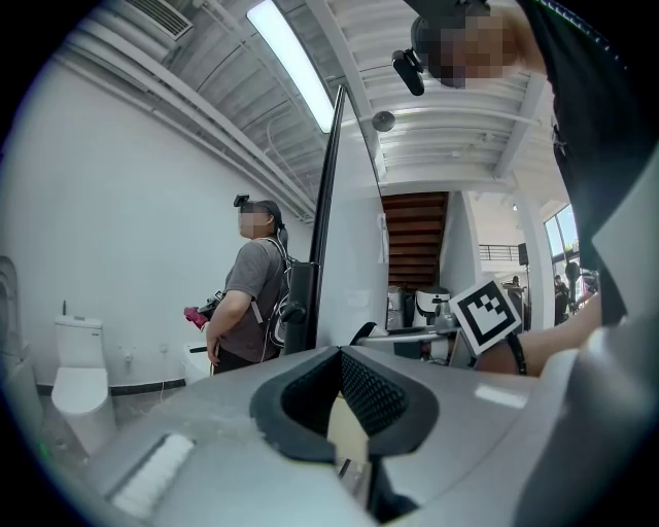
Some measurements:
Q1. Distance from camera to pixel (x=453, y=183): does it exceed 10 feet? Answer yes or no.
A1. no

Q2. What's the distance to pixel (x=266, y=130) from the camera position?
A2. 4.6 feet

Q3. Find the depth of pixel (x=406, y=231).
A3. 8.2 feet

